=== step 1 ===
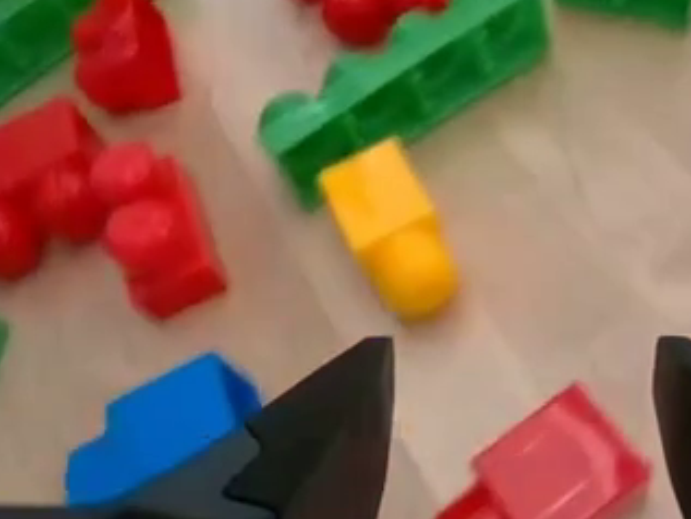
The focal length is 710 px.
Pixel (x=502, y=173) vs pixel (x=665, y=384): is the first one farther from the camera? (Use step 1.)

Yes.

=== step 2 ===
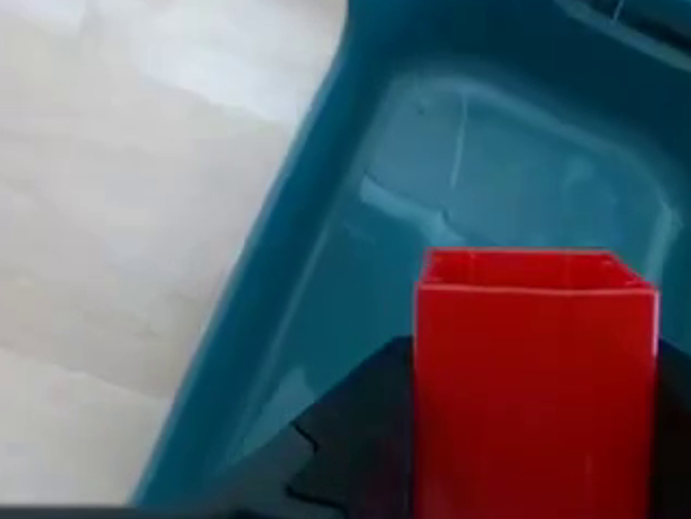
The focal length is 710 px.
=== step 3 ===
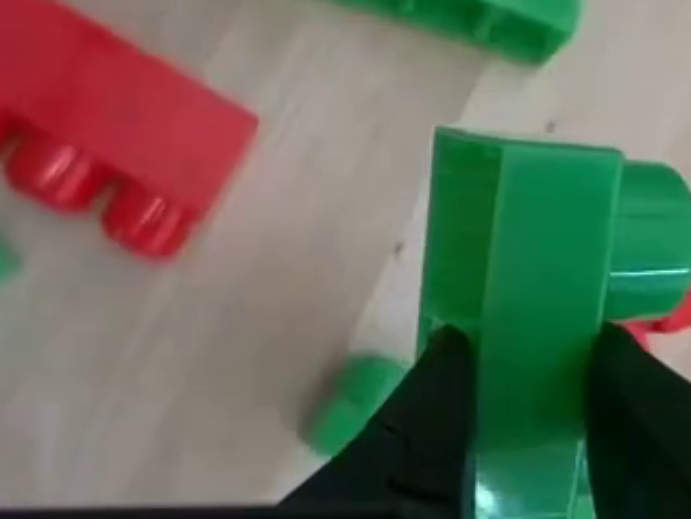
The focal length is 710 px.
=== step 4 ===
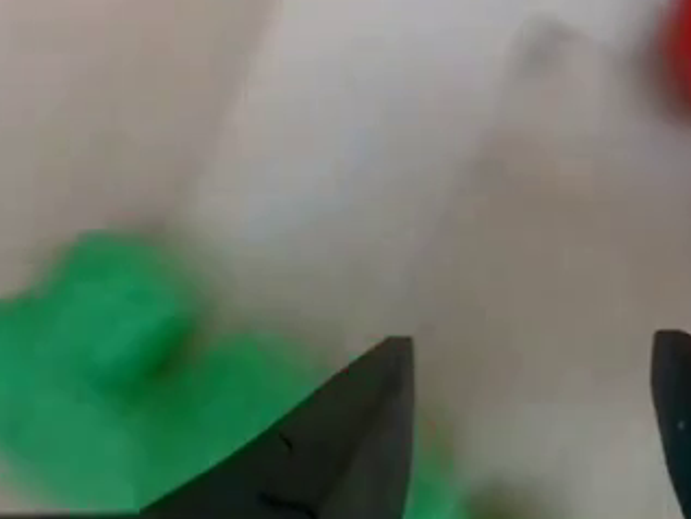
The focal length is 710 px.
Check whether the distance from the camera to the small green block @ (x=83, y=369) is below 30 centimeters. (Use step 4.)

Yes.

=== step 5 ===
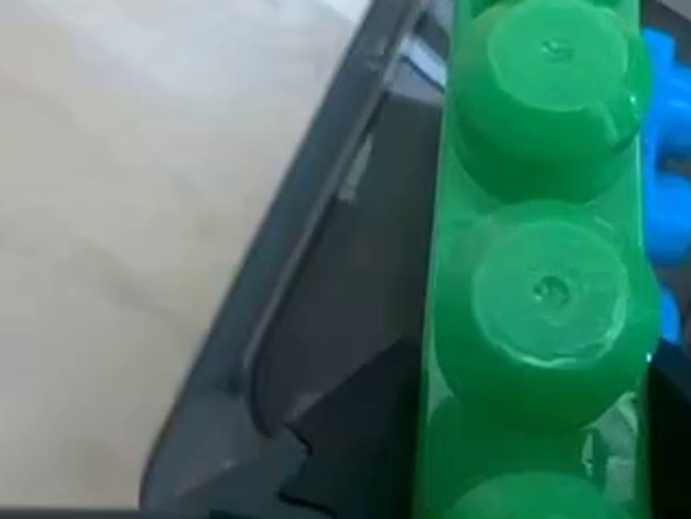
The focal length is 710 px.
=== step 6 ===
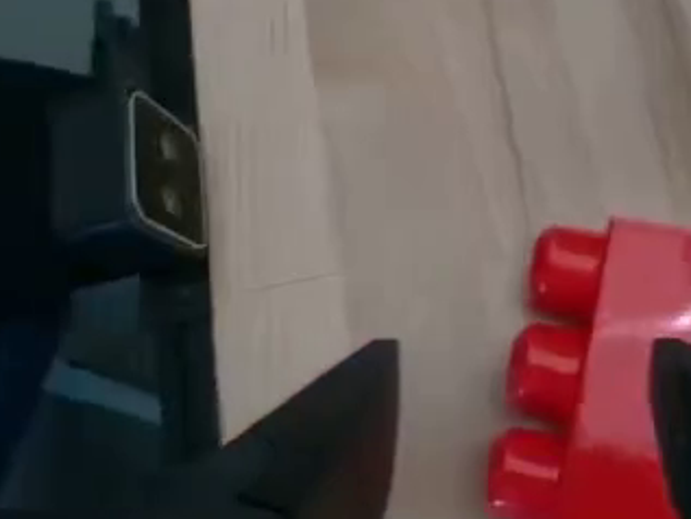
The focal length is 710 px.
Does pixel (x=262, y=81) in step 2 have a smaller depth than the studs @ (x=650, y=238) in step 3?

No.

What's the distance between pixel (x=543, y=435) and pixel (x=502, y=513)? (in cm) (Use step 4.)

1.9 centimeters.

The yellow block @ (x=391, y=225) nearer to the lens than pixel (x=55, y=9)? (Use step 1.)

Yes.

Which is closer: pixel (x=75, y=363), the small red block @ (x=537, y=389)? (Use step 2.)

The small red block @ (x=537, y=389).

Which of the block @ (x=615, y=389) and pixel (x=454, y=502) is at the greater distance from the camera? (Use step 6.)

Pixel (x=454, y=502).

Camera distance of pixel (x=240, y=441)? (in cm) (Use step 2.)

22.8 centimeters.

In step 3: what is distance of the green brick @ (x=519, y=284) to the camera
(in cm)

9.2 centimeters.

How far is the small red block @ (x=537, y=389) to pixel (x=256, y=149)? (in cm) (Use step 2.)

16.3 centimeters.

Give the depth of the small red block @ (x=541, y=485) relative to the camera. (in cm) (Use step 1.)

17.7 centimeters.

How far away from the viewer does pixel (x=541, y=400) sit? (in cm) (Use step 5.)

7.5 centimeters.

